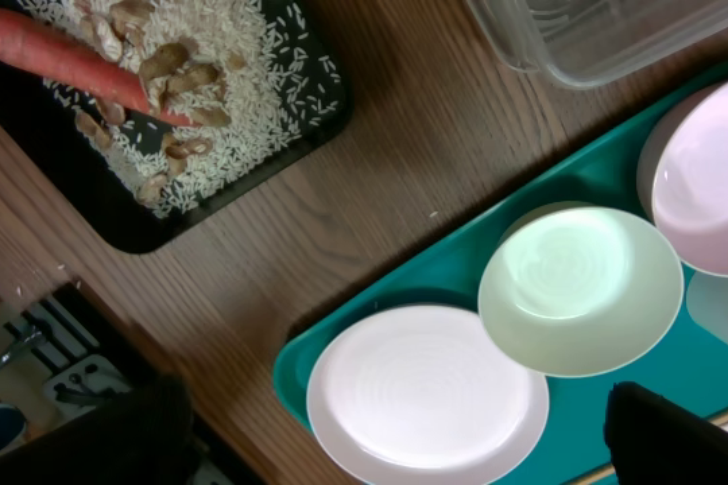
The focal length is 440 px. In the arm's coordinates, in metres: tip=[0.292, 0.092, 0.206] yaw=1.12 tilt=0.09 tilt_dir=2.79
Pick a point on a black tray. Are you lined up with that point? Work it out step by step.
Black tray: pixel (10, 92)
Going straight down, the gripper lands at: (401, 179)
Offset right in the image ≈ -0.246 m
Offset up in the image ≈ 0.054 m
Image right, in the arm's axes = (cos(yaw), sin(yaw)) = (cos(1.12), sin(1.12)) = (0.436, 0.900)
Image up, in the arm's axes = (-sin(yaw), cos(yaw)) = (-0.900, 0.436)
Move = offset right · image right + offset up · image up = -0.246 · (0.436, 0.900) + 0.054 · (-0.900, 0.436) = (-0.156, -0.198) m
New position = tip + move = (0.292, 0.092) + (-0.156, -0.198) = (0.136, -0.106) m
Length of the move = √((-0.156)² + (-0.198)²) = 0.252 m
Lined up (within 0.02 m)? 0.252 ≥ 0.02, so no
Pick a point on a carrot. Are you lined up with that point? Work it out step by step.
Carrot: pixel (34, 47)
Going straight down, the gripper lands at: (401, 179)
Offset right in the image ≈ -0.213 m
Offset up in the image ≈ 0.079 m
Image right, in the arm's axes = (cos(yaw), sin(yaw)) = (cos(1.12), sin(1.12)) = (0.436, 0.900)
Image up, in the arm's axes = (-sin(yaw), cos(yaw)) = (-0.900, 0.436)
Move = offset right · image right + offset up · image up = -0.213 · (0.436, 0.900) + 0.079 · (-0.900, 0.436) = (-0.164, -0.157) m
New position = tip + move = (0.292, 0.092) + (-0.164, -0.157) = (0.128, -0.065) m
Length of the move = √((-0.164)² + (-0.157)²) = 0.227 m
Lined up (within 0.02 m)? 0.227 ≥ 0.02, so no
